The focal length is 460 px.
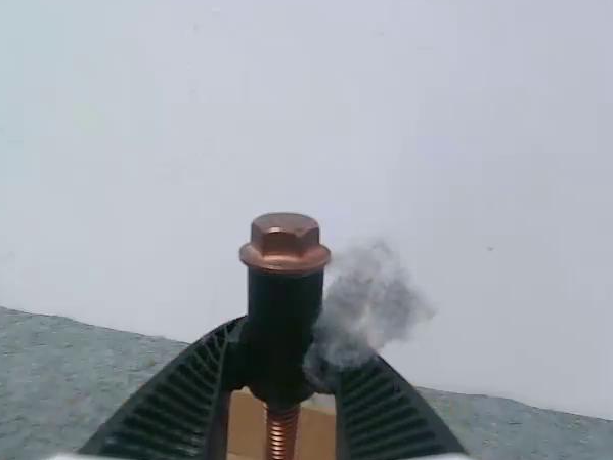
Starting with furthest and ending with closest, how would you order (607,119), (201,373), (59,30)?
(59,30)
(607,119)
(201,373)

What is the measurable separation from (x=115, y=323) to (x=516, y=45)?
429 mm

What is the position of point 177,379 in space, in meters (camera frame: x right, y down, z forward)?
(-0.025, 0.029, 0.091)

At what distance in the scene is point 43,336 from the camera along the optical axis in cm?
42.4

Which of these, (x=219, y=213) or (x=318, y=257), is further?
(x=219, y=213)

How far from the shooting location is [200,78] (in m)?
0.41

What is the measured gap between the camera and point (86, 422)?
30.1 centimetres

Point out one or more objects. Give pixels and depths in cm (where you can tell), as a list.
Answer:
- sleeved bolt (282, 296): 9.6 cm
- grey fuzzy tuft (368, 302)

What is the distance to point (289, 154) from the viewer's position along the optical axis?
403mm

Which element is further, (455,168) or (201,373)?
(455,168)

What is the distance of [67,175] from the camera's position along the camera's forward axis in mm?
438

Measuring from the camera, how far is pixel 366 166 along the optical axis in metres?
0.40

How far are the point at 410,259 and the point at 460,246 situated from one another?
0.04 metres

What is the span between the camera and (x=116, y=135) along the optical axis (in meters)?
0.43

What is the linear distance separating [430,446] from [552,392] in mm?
381

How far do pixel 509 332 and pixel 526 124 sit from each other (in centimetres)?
17.4

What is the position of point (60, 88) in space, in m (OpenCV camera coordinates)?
(-0.225, -0.129, 0.428)

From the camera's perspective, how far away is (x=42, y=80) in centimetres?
43.0
